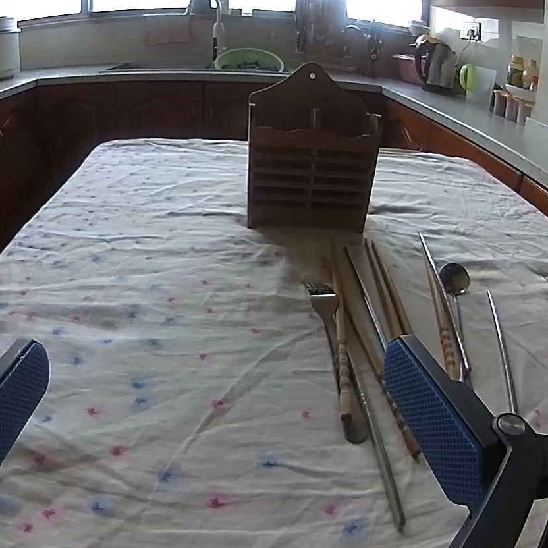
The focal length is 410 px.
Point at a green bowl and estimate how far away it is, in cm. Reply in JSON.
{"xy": [246, 58], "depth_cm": 176.9}
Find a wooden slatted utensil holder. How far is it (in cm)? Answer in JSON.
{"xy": [313, 159], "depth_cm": 42.6}
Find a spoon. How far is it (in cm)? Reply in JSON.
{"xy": [454, 279], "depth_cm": 34.9}
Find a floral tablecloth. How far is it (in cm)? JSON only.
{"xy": [136, 349], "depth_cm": 28.6}
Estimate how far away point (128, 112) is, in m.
1.57
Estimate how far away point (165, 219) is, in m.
0.48
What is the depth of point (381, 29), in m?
1.68
